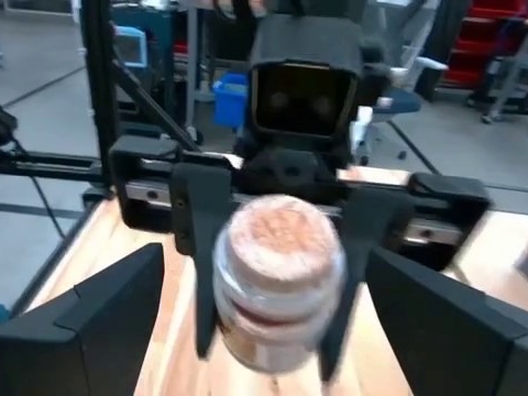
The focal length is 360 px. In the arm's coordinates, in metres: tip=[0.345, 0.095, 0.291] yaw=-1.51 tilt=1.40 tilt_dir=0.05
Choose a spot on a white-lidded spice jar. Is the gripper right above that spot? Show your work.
White-lidded spice jar: pixel (279, 275)
Spot straight below the gripper: (268, 261)
Gap right in the image ≈ 0.001 m
Gap up in the image ≈ -0.015 m
Image right, in the arm's axes = (cos(yaw), sin(yaw)) = (cos(-1.51), sin(-1.51)) = (0.061, -0.998)
Image up, in the arm's axes = (-sin(yaw), cos(yaw)) = (0.998, 0.061)
Move = gap right · image right + gap up · image up = 0.001 · (0.061, -0.998) + (-0.015) · (0.998, 0.061) = (-0.015, -0.002) m
Target = tip + move = (0.345, 0.095) + (-0.015, -0.002) = (0.330, 0.093) m
Distance to move = √((-0.015)² + (-0.002)²) = 0.015 m
Lined up (within 0.02 m)? 0.015 < 0.02, so yes
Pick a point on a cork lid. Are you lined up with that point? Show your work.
Cork lid: pixel (284, 241)
Spot straight below the gripper: (268, 261)
Gap right in the image ≈ 0.003 m
Gap up in the image ≈ -0.005 m (measured in the arm's xy plane; from this camera angle, the point appears above the landing spot)
Image right, in the arm's axes = (cos(yaw), sin(yaw)) = (cos(-1.51), sin(-1.51)) = (0.061, -0.998)
Image up, in the arm's axes = (-sin(yaw), cos(yaw)) = (0.998, 0.061)
Move = gap right · image right + gap up · image up = 0.003 · (0.061, -0.998) + (-0.005) · (0.998, 0.061) = (-0.005, -0.003) m
Target = tip + move = (0.345, 0.095) + (-0.005, -0.003) = (0.340, 0.092) m
Distance to move = √((-0.005)² + (-0.003)²) = 0.006 m
Lined up (within 0.02 m)? 0.006 < 0.02, so yes
